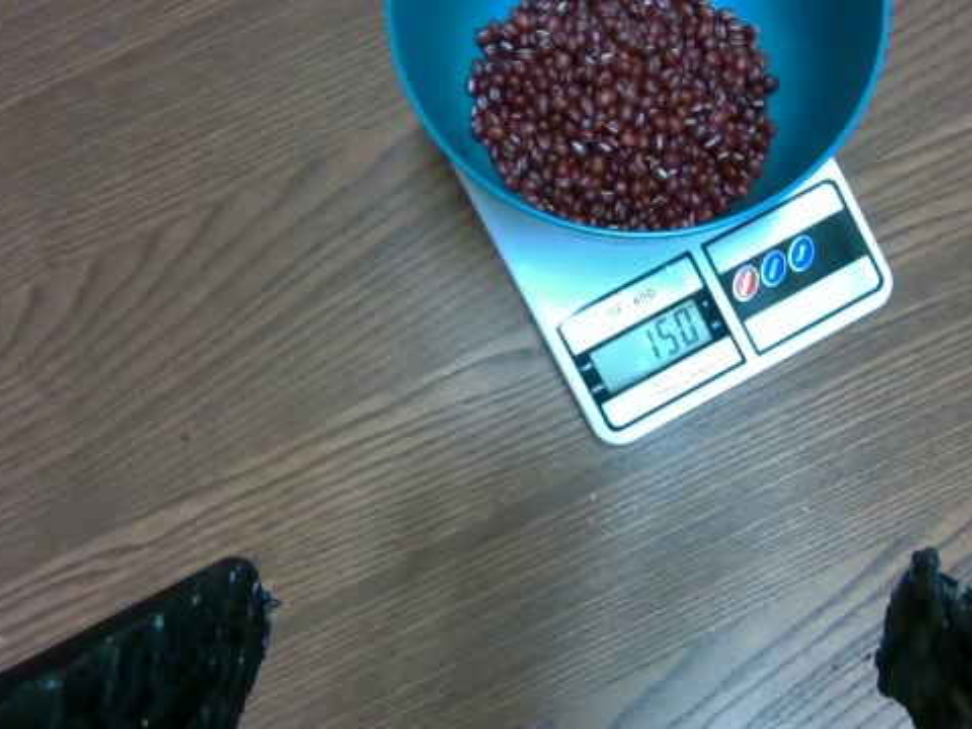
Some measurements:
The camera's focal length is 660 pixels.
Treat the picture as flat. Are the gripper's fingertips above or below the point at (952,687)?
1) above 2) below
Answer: 1
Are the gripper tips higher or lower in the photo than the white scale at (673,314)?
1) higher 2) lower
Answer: 2
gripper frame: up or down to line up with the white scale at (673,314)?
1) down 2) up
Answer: 1
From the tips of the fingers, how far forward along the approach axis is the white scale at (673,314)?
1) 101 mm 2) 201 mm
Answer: 2
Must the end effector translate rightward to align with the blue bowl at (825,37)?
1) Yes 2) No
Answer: 1
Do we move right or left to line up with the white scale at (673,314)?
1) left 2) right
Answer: 2
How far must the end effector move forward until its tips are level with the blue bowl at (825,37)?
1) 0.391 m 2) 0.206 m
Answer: 2
